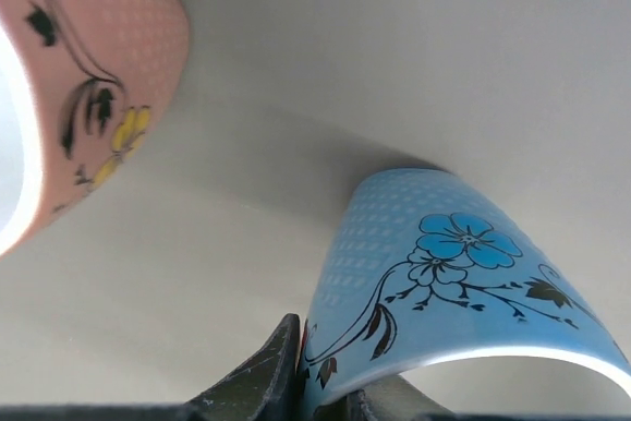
[request] Working left-to-right across the frame, which of the pale mauve ceramic mug at 82,73 and the blue cup at 433,278 gets handled last, the pale mauve ceramic mug at 82,73 or the blue cup at 433,278?
[reply] The blue cup.
[request] If the pale mauve ceramic mug at 82,73 and the blue cup at 433,278 were packed in a box in reverse order from how the photo shows them, which side would the blue cup at 433,278 be on, left or right?
[reply] Left.
